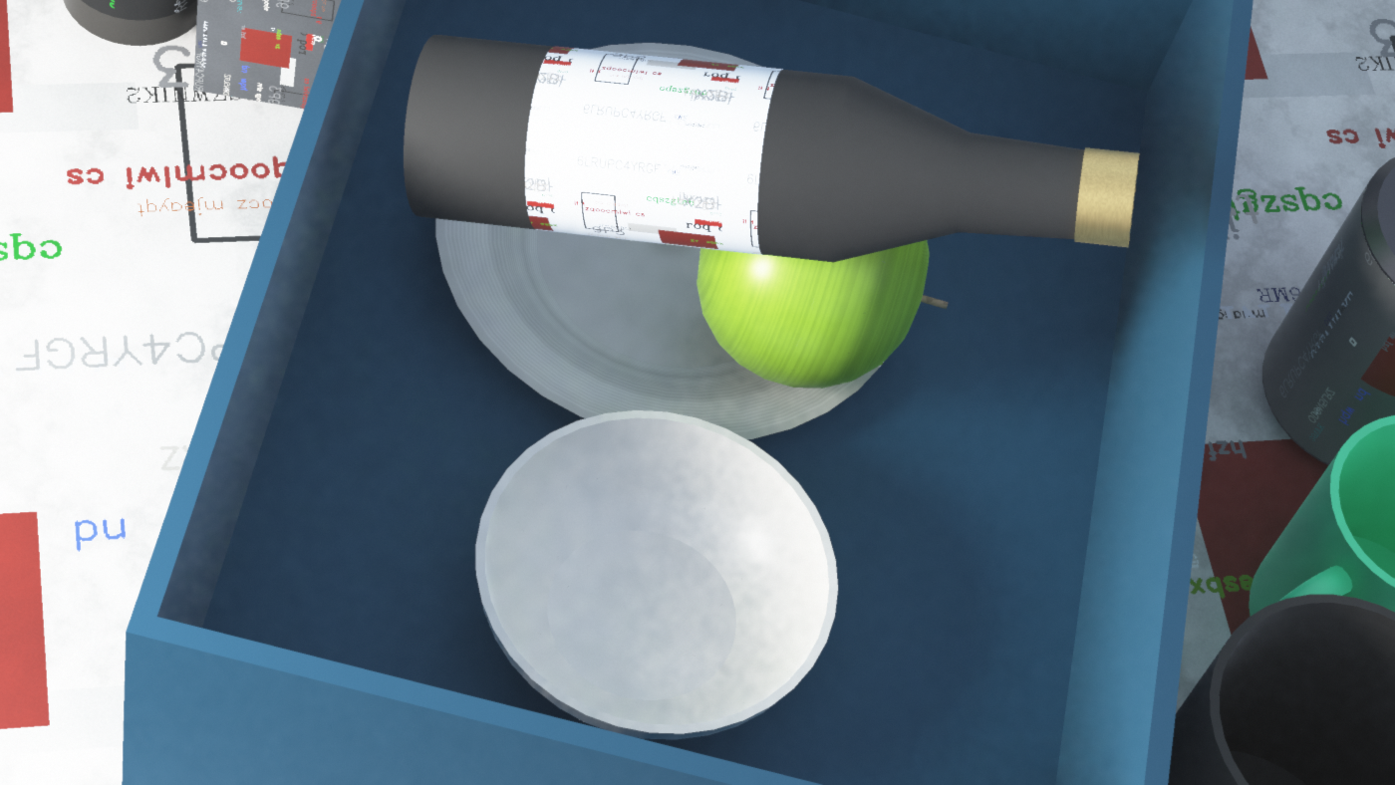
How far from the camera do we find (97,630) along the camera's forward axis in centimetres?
95.3

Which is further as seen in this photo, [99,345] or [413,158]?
[99,345]

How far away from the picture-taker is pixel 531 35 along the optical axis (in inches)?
43.75

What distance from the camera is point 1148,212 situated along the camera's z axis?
1.081 m

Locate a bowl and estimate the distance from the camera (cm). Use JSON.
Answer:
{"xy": [656, 574], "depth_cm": 99.2}

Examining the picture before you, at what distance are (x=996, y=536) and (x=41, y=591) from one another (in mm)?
327

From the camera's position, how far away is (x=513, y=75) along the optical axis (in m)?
0.938

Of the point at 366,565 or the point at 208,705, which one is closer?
the point at 208,705

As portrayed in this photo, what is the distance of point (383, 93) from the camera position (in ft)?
3.558

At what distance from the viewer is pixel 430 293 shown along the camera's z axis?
3.417 feet

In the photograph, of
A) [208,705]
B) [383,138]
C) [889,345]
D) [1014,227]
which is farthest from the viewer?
[383,138]

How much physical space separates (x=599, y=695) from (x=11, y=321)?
0.243 m

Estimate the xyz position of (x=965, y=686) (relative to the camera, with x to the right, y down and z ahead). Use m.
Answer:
(0.090, 0.100, 0.994)

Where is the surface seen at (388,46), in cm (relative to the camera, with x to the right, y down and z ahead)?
(-11.4, -12.8, 108.5)

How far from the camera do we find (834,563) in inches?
38.11

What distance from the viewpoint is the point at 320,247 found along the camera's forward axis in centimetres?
102.5

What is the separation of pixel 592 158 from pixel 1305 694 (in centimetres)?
29.0

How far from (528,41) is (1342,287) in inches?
12.46
